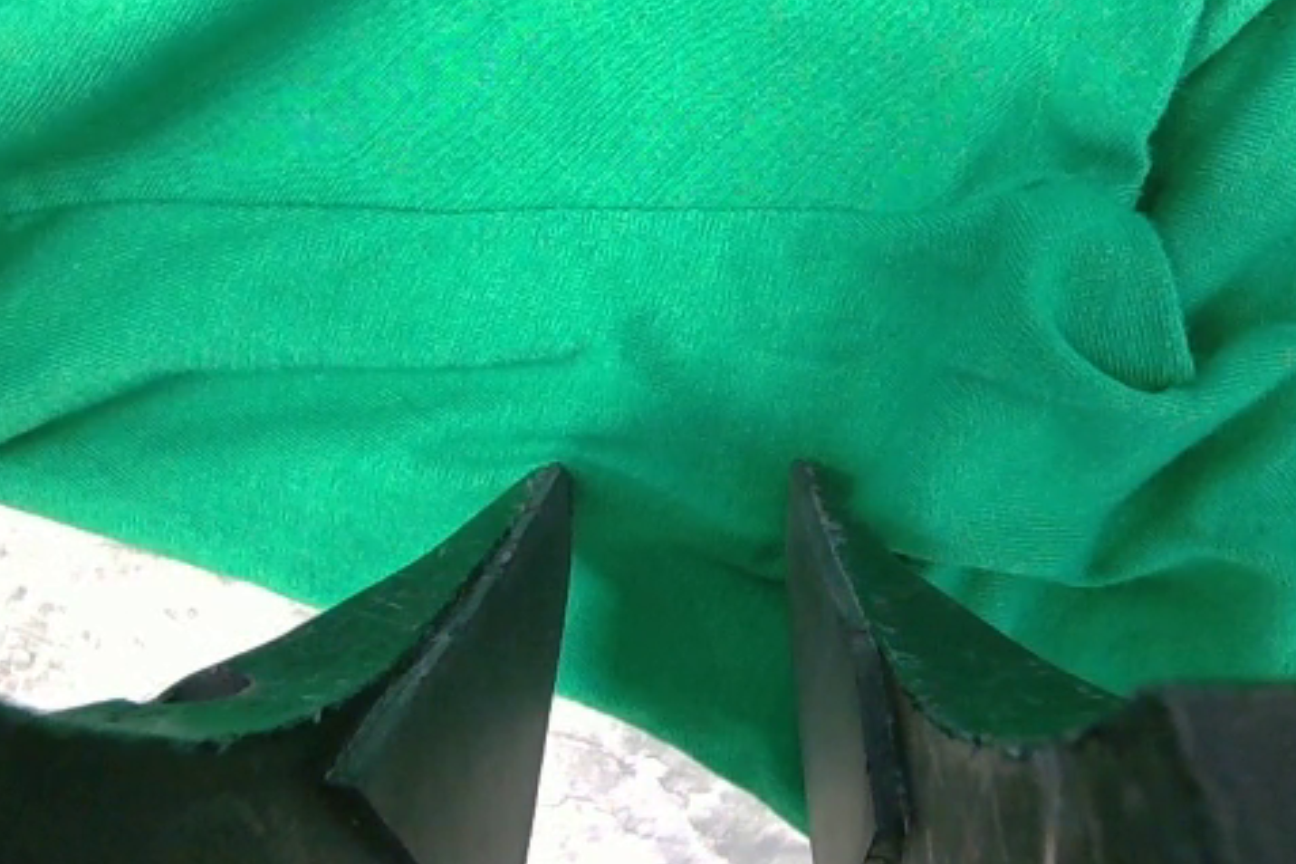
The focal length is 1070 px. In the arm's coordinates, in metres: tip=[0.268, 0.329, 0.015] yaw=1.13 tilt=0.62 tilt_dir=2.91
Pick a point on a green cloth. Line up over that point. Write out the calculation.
Green cloth: pixel (360, 118)
Spot straight below the gripper: (674, 496)
Offset right in the picture: about -0.040 m
Offset up in the picture: about 0.052 m
Picture right, in the arm's axes = (cos(yaw), sin(yaw)) = (cos(1.13), sin(1.13)) = (0.427, 0.904)
Picture up, in the arm's axes = (-sin(yaw), cos(yaw)) = (-0.904, 0.427)
Move = offset right * picture right + offset up * picture up = -0.040 * (0.427, 0.904) + 0.052 * (-0.904, 0.427) = (-0.064, -0.014) m
Goal = tip + move = (0.268, 0.329) + (-0.064, -0.014) = (0.204, 0.315) m
Distance to move = sqrt((-0.064)^2 + (-0.014)^2) = 0.066 m
Lined up already (within 0.02 m)? 0.066 >= 0.02, so no
